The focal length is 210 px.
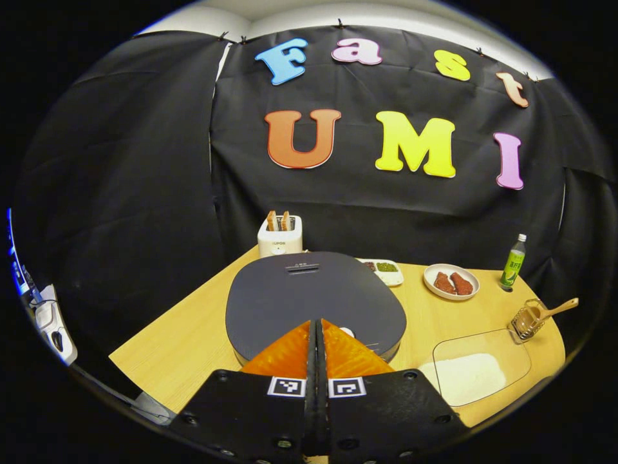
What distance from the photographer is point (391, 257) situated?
804mm

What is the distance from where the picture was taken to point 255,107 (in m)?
0.705

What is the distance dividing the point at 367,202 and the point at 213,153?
2.360 feet

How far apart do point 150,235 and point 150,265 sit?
0.471 ft

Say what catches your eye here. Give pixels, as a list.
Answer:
- rice tray (479, 370)
- rice cooker (312, 299)
- wooden spoon (557, 310)

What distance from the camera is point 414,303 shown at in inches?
17.12

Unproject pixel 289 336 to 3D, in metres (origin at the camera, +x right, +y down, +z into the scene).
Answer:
(-0.014, 0.076, 0.116)

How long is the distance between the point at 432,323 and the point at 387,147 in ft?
2.200

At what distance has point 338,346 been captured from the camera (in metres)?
0.101

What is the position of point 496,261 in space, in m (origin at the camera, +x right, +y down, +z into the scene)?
(0.886, 0.158, 0.660)

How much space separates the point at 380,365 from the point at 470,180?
2.880 ft

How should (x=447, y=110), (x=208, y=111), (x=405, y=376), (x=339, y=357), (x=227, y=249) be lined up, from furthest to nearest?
1. (x=227, y=249)
2. (x=208, y=111)
3. (x=447, y=110)
4. (x=339, y=357)
5. (x=405, y=376)

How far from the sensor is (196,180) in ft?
2.540

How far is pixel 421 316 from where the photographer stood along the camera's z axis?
38.5 cm

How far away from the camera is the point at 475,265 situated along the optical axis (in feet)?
2.315

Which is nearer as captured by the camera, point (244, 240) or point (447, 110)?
point (447, 110)

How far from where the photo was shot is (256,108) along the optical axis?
0.706 metres

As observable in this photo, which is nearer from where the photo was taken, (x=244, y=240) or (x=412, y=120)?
(x=412, y=120)
